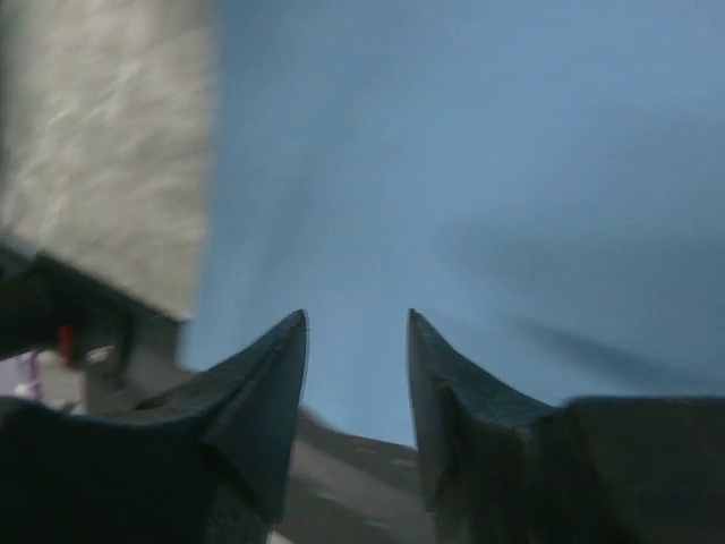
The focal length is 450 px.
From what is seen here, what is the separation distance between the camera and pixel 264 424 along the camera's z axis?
91 mm

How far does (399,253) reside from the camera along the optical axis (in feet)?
0.750

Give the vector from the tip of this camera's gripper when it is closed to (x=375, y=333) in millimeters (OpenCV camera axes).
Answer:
(7, 16, 95)

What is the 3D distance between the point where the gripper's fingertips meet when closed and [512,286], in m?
0.093

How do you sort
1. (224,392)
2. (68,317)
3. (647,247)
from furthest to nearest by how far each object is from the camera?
(68,317) > (647,247) > (224,392)

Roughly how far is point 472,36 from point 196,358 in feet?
0.855

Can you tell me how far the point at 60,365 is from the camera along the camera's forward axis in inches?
14.85

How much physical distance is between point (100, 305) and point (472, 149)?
0.977ft

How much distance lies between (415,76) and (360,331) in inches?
5.27

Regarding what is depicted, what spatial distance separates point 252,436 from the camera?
83 mm

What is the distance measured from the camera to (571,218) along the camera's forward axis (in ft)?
0.627

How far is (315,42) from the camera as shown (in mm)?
225

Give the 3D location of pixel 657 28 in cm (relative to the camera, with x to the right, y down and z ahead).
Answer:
(10.8, -9.1, 16.5)

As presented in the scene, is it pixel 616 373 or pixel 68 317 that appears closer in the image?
pixel 616 373

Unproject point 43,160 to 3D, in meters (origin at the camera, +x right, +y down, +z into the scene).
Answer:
(-0.253, -0.085, 0.339)

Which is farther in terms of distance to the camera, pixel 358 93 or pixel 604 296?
pixel 358 93

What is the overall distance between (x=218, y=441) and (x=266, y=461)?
3.3 cm

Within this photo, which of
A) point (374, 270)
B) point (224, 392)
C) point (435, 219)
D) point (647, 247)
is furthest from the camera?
point (374, 270)

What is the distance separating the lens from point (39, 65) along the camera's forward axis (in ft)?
1.049

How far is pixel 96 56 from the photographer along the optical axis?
293mm

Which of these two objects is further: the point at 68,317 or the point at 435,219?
the point at 68,317

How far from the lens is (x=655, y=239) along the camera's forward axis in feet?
0.588

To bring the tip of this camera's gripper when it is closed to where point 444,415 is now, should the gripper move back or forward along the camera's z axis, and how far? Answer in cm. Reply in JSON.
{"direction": "back", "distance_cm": 7.6}

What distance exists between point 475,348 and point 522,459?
18.3 centimetres

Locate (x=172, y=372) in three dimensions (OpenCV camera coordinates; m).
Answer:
(-0.144, 0.074, 0.321)

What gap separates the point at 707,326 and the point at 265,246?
0.220 m

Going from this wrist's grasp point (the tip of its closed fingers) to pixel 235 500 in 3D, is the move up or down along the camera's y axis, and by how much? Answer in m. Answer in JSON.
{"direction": "down", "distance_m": 0.020}
